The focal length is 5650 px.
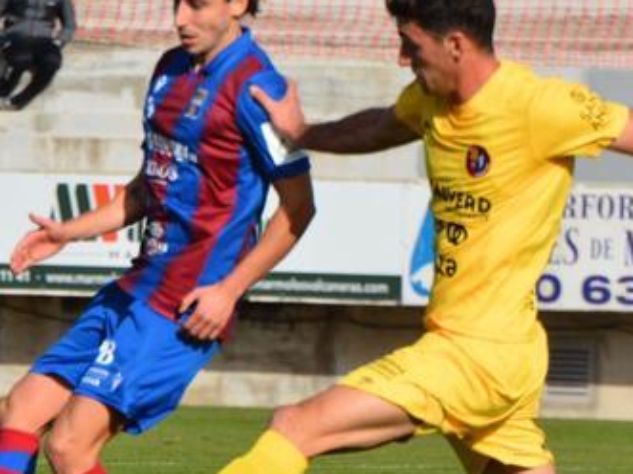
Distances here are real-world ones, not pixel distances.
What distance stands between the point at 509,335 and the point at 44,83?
39.0 m

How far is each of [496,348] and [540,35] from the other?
4268 centimetres

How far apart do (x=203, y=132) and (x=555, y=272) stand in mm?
31331

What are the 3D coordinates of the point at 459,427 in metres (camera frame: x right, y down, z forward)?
(0.44, 0.58, 17.35)

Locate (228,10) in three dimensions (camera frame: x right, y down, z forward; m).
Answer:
(-0.29, -0.75, 18.70)

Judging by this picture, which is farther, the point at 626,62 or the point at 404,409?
the point at 626,62

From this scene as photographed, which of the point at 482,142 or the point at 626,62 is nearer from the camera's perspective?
the point at 482,142

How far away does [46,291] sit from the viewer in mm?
51528

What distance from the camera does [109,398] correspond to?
18.8m

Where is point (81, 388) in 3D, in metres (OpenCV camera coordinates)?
(-0.79, 0.51, 18.89)

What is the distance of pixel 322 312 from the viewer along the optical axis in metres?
52.6

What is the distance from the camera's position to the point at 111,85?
5659 cm

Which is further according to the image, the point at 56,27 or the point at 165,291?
the point at 56,27

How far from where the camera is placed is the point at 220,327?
18745 millimetres

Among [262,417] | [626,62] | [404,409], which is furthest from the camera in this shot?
[626,62]

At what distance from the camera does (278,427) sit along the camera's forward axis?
17.4m

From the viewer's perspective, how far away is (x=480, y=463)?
58.2ft

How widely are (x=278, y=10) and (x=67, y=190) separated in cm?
1093

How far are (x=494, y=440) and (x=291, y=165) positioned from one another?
1651mm

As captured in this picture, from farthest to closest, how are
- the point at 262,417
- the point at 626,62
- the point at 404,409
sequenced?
the point at 626,62 > the point at 262,417 > the point at 404,409

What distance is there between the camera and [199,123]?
1891 centimetres

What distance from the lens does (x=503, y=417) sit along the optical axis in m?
17.5

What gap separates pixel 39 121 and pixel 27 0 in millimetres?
1250
